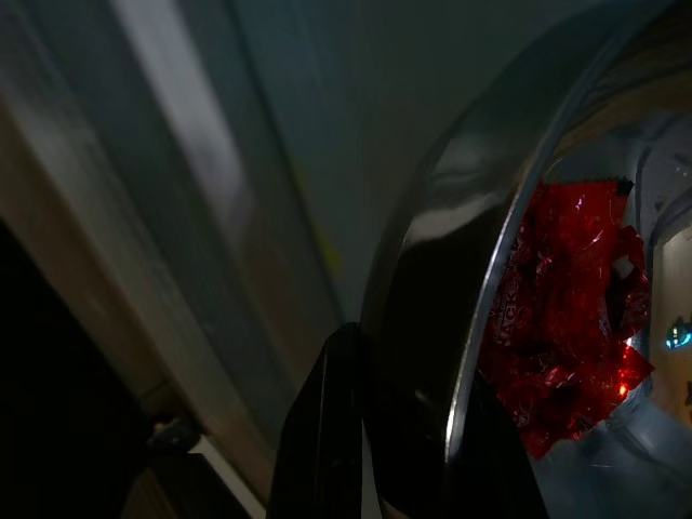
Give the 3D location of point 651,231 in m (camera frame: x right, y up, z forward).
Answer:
(0.107, 0.008, 0.154)

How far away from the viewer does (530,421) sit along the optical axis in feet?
0.45

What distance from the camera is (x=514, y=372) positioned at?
0.13 m

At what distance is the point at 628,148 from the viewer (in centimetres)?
13.4

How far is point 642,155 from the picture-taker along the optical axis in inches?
5.39

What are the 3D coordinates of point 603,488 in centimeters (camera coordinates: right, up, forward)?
(9.5, -8.7, 16.2)

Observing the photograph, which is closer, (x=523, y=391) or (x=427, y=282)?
(x=427, y=282)

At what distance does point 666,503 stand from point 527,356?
103mm

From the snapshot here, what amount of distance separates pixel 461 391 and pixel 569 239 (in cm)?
8.9

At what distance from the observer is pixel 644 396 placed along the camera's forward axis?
17.0cm

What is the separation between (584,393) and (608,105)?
0.09m

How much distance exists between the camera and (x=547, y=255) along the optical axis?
13.1 cm

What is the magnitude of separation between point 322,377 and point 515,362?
75 mm

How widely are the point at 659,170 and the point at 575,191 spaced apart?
0.04m

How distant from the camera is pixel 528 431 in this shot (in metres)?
0.14

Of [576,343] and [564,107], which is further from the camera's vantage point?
[576,343]

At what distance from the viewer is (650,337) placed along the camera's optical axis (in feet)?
0.54

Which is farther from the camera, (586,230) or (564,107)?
(586,230)

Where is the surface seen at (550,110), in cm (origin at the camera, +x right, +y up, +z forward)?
(2.9, 2.1, 6.3)

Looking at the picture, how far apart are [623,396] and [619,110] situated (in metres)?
0.09

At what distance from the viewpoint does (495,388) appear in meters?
0.13
